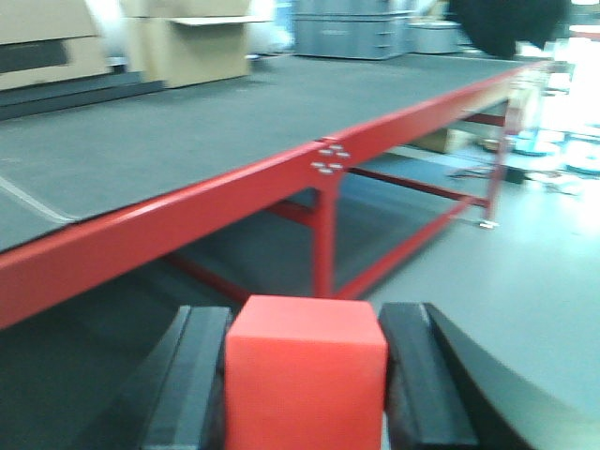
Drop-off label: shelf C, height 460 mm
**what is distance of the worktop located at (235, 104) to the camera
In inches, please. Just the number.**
57.1

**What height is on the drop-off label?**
The label gives a height of 460 mm.

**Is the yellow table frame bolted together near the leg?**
The table frame is red, not yellow.

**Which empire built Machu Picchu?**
the Inca Empire

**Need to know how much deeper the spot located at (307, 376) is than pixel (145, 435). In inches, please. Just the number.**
1.0

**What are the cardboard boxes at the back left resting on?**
the dark tabletop

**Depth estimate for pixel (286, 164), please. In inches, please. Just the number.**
39.3

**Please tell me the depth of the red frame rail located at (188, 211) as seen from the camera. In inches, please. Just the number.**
33.0

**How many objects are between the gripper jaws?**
just one

